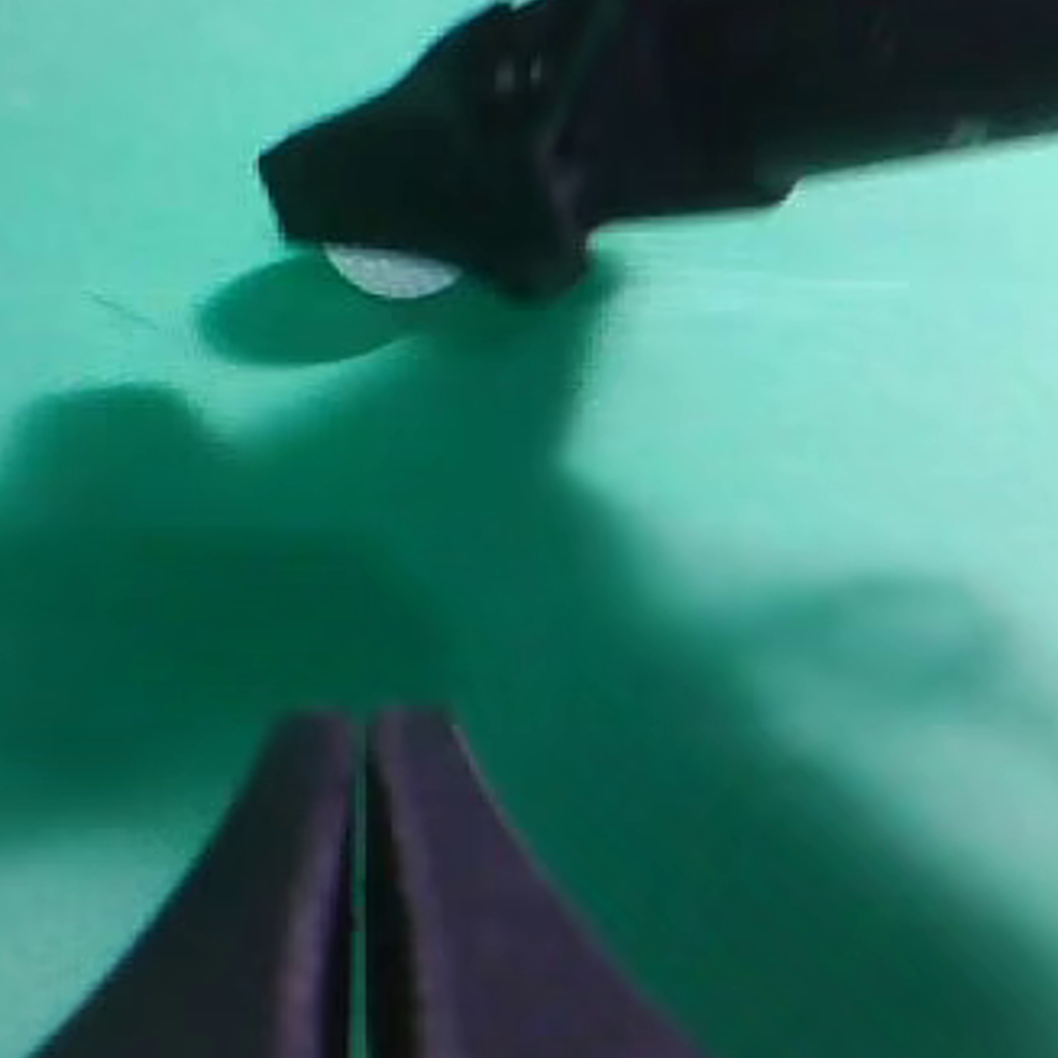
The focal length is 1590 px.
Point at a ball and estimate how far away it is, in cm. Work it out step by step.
Pixel: (386, 276)
Edge pixels: (332, 265), (449, 288)
Size in pixels = sqrt((449 - 332)**2 + (288 - 265)**2) = 119 px
Real size ~ 2.7 cm
Depth = focal length * real size / size in pixels = 1590 * 2.7 / 119 = 36.1 cm
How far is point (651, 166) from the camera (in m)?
0.291
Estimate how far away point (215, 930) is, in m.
0.085
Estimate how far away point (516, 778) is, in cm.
28.4
